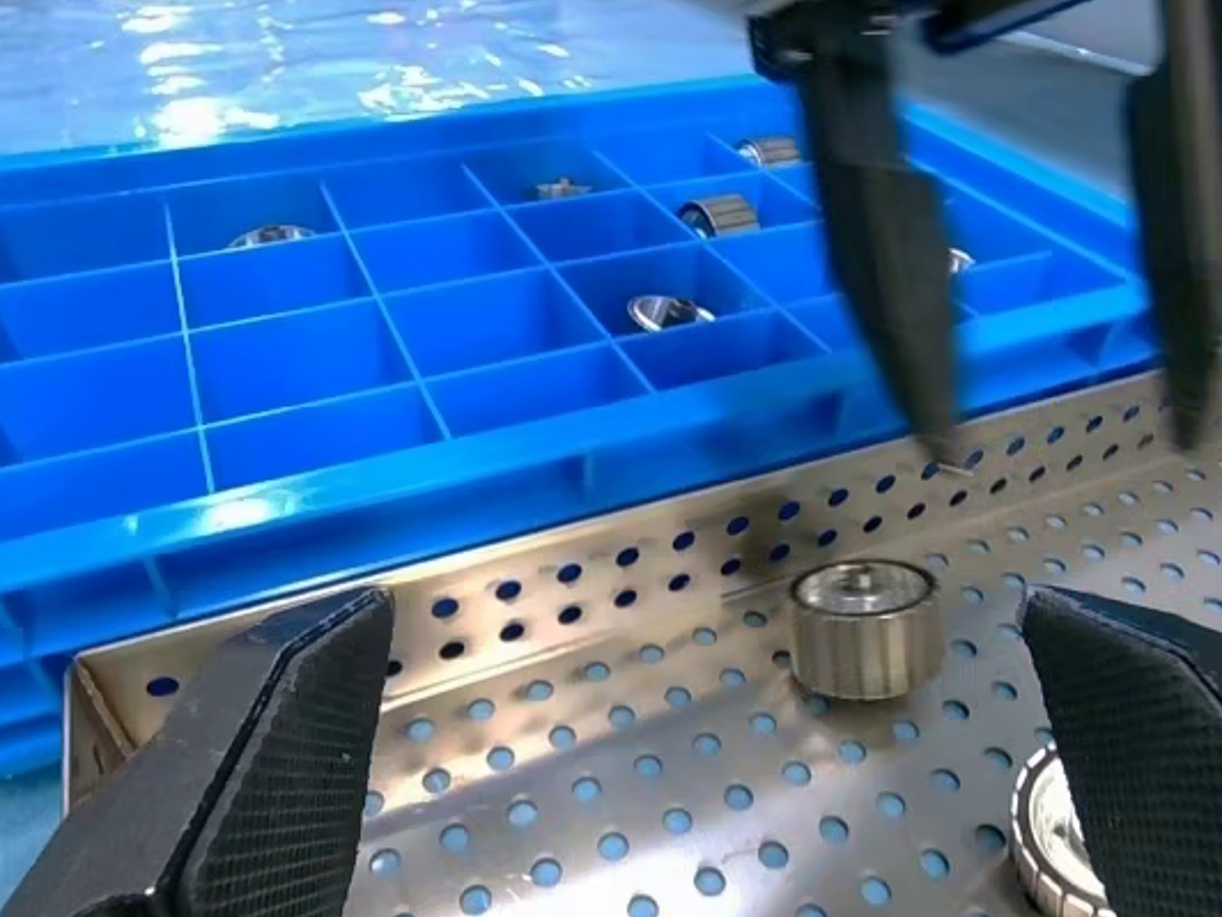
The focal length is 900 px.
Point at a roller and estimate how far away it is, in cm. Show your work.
Position in the image: (862, 623)
Edge pixels: (793, 630), (940, 630)
Size in the image = 940 − 793 = 147 px
True size ≈ 3.3 cm
Distance = focal length × true size / size in the image = 900 × 3.3 / 147 = 20.2 cm
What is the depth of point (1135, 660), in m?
0.080
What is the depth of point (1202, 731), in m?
0.070
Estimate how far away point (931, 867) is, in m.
0.177
